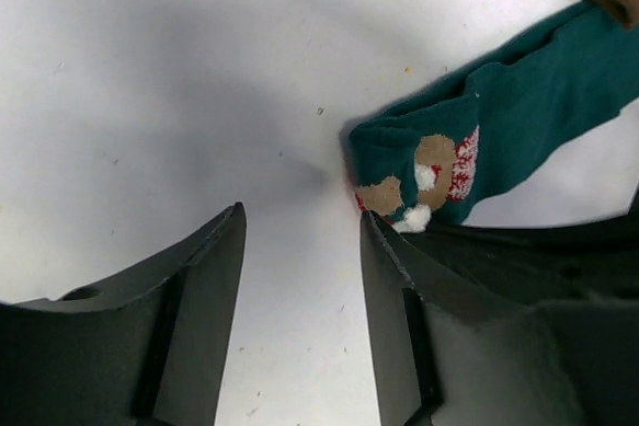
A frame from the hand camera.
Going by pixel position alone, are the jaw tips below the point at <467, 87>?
yes

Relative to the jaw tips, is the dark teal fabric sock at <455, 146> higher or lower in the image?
higher

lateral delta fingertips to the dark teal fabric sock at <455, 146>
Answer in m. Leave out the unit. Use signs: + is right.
0.067

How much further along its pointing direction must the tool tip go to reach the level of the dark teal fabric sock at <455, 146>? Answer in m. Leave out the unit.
0.049

